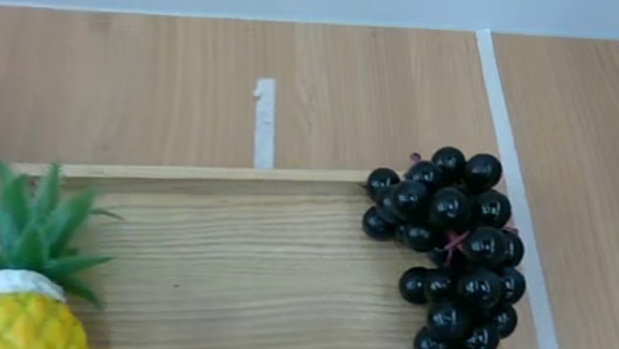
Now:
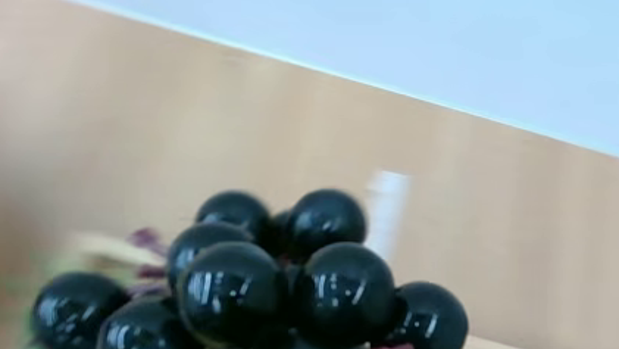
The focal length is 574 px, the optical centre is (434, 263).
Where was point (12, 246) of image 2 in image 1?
out of view
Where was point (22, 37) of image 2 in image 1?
out of view
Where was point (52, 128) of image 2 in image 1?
out of view
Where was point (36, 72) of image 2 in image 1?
out of view
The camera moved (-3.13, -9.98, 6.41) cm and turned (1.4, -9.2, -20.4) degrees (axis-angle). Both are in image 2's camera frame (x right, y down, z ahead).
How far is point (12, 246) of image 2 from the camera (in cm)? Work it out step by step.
Same point in image 1: out of view, so can't triangulate
Depth ≈ 28.3 cm
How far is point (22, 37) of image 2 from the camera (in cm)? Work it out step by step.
Same point in image 1: out of view, so can't triangulate
Depth ≈ 33.3 cm
